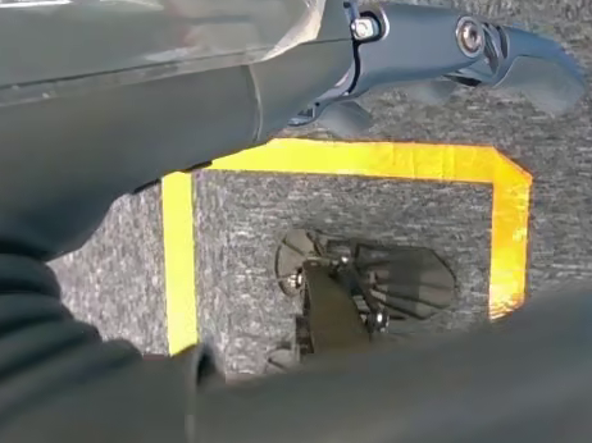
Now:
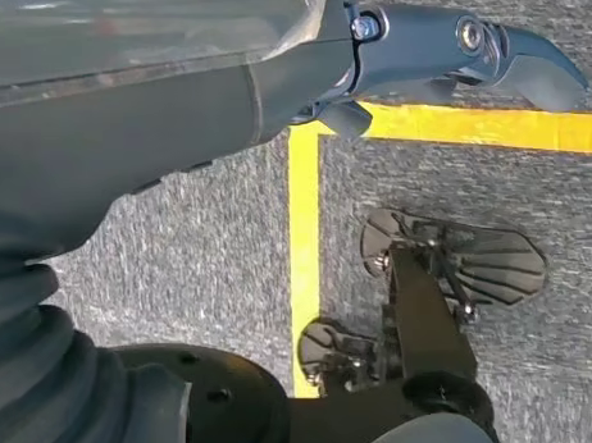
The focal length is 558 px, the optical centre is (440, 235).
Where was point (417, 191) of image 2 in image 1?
[287, 220]
